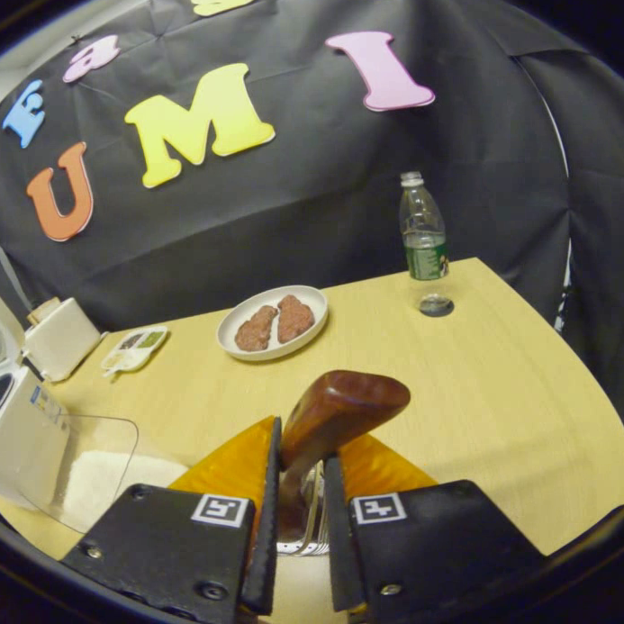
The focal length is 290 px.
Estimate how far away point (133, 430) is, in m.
0.342
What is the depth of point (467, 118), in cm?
43.3
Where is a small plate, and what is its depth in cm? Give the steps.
Position in the image: (308, 293)
Edges: (219, 345), (327, 302)
Size in pixels = sqrt((327 - 219)^2 + (345 - 302)^2) = 116 px
True size ≈ 19.6 cm
Distance from the camera = focal length * true size / size in pixels = 290 * 19.6 / 116 = 49.0 cm
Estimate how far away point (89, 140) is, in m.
0.528
